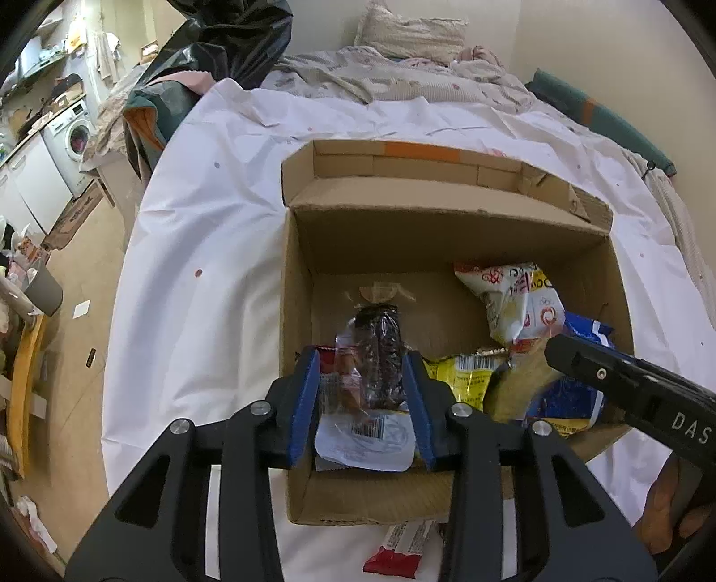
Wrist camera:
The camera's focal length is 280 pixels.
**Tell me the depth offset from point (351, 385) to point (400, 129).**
~0.358 metres

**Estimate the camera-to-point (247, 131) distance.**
~0.401 metres

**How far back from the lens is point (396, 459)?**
~0.164 metres

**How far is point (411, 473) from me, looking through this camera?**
~0.170 metres

